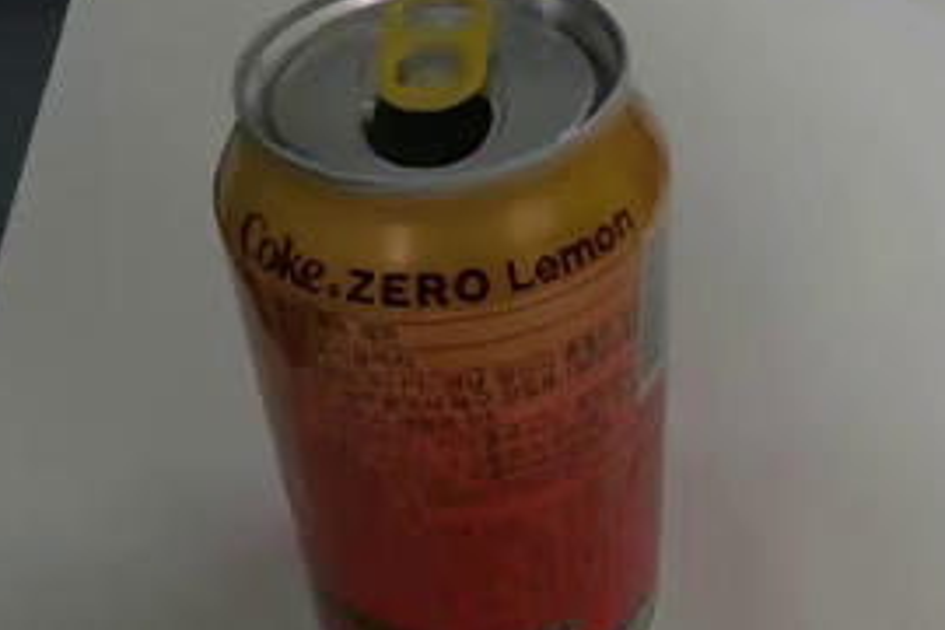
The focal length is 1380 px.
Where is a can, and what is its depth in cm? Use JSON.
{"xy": [449, 260], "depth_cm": 17.3}
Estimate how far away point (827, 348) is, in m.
0.314
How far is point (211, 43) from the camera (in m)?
0.429
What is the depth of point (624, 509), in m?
0.221
